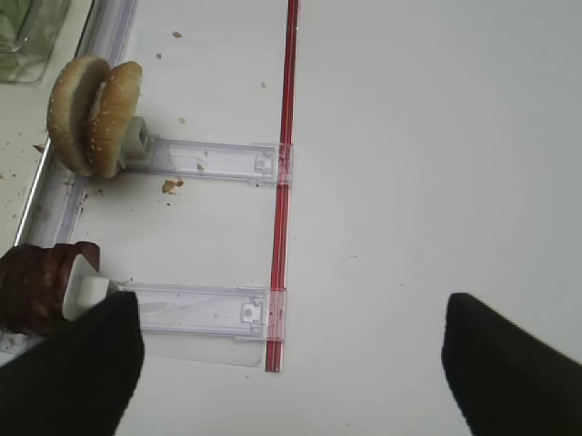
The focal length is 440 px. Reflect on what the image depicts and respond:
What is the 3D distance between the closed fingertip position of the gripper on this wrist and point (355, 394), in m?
0.217

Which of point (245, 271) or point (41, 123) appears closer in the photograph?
point (245, 271)

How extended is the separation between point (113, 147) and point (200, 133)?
99 millimetres

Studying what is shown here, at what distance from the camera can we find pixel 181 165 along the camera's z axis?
374mm

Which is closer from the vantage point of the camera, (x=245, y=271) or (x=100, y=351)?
(x=100, y=351)

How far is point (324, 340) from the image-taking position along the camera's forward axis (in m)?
0.322

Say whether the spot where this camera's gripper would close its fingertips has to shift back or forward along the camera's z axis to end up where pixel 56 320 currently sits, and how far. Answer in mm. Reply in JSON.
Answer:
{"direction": "forward", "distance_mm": 147}

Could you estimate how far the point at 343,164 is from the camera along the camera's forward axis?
15.29 inches

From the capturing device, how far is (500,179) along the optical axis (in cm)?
39.4

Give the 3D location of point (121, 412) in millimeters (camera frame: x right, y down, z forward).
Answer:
(-42, 51, 108)

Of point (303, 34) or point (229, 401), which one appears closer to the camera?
point (229, 401)

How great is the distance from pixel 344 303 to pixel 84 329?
258mm

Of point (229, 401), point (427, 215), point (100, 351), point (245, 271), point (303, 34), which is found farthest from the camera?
point (303, 34)

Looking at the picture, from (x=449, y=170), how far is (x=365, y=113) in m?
0.092

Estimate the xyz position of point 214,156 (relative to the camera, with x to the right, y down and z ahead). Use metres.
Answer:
(-0.068, -0.041, 0.381)

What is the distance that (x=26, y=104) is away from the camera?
15.23 inches

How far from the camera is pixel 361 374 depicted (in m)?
0.314

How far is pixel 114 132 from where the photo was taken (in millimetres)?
299

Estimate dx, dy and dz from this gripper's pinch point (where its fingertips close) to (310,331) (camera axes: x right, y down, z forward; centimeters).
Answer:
(1.2, 6.0, 20.4)

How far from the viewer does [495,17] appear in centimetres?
48.3

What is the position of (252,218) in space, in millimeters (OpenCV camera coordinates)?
(-33, 12, 359)

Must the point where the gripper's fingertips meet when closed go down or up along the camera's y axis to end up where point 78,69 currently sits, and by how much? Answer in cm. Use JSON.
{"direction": "up", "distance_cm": 12.2}

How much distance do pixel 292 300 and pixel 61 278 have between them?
15.5cm

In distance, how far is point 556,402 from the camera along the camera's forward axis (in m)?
0.072

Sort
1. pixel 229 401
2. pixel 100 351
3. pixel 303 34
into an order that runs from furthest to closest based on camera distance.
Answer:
pixel 303 34, pixel 229 401, pixel 100 351

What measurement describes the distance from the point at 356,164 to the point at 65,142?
0.744 feet

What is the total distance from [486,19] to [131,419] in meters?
0.497
